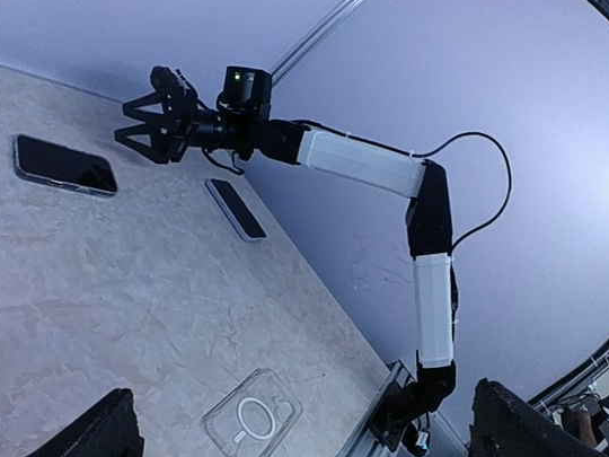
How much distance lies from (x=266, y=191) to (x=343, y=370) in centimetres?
51.6

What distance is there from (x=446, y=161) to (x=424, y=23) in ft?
1.136

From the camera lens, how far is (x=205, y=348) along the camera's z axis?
0.446 metres

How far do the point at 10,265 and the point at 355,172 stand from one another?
17.28 inches

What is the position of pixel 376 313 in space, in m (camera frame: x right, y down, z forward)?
(0.165, 0.195, 0.896)

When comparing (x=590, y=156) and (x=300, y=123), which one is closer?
(x=300, y=123)

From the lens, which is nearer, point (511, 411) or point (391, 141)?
point (511, 411)

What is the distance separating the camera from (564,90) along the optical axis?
2.345 feet

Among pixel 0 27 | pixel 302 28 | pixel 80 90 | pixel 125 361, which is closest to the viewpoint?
pixel 125 361

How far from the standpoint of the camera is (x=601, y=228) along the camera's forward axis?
0.690 meters

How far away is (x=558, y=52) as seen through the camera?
71.4 cm

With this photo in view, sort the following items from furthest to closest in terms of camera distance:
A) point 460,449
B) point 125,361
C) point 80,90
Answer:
point 460,449 > point 80,90 > point 125,361

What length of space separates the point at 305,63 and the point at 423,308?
697 millimetres

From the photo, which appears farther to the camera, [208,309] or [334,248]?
[334,248]

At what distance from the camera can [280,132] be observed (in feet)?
1.835

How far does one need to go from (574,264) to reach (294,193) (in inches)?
26.59

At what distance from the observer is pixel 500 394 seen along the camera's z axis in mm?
84

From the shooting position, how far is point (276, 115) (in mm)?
1001

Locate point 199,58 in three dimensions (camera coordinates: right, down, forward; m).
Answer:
(-0.224, -0.361, 0.775)

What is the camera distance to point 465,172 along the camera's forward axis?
816mm

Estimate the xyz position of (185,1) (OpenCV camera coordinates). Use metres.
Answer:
(-0.218, -0.413, 0.626)

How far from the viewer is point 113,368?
1.065 ft

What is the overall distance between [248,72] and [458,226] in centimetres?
54.4
